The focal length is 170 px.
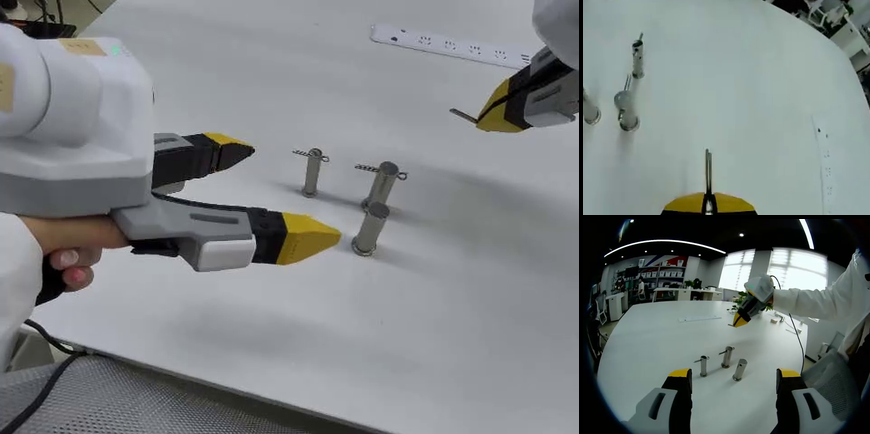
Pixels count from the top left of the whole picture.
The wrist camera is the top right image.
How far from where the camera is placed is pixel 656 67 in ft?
0.771

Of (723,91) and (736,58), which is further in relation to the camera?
(736,58)

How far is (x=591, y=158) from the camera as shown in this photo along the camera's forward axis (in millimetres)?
146

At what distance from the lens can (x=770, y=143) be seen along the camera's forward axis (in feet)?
0.868

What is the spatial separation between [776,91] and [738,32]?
0.159 metres

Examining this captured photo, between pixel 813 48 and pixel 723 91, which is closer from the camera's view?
pixel 723 91

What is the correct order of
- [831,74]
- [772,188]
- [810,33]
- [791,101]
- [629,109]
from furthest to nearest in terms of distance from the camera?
[810,33] → [831,74] → [791,101] → [772,188] → [629,109]

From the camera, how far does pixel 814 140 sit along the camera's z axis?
0.321 meters

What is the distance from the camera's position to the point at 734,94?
27.4 centimetres

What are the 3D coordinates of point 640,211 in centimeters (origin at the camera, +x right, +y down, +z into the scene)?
(-9.6, 12.0, 14.8)

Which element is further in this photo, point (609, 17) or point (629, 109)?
point (609, 17)

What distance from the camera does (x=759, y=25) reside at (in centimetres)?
41.1

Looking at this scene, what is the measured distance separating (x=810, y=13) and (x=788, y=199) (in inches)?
96.97

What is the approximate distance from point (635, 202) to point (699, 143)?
0.369ft

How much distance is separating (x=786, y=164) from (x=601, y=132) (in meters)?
0.282

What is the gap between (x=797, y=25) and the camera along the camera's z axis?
0.548 m

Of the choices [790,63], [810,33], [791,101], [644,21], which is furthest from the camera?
[810,33]

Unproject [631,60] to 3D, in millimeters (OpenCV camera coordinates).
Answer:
(-143, -75, 221)

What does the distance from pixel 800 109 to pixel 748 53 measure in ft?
0.517

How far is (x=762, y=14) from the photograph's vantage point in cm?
45.6

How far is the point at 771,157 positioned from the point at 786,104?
4.61 inches

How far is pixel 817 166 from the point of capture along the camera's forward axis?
0.965 feet

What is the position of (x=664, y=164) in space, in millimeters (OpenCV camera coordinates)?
(-74, 69, 185)
